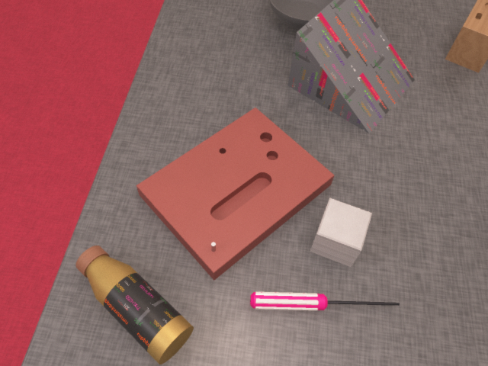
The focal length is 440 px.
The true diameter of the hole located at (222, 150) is 0.008 m.
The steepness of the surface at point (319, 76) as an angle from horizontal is 90 deg.
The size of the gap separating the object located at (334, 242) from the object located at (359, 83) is 0.141 m.
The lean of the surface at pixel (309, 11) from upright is 90 deg.
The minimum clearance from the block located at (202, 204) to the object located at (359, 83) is 0.076 m.
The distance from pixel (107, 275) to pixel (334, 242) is 0.219 m.
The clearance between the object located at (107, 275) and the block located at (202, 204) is 0.050 m.
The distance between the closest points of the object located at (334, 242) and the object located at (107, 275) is 0.146 m.
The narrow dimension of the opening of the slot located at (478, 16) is 0.007 m.
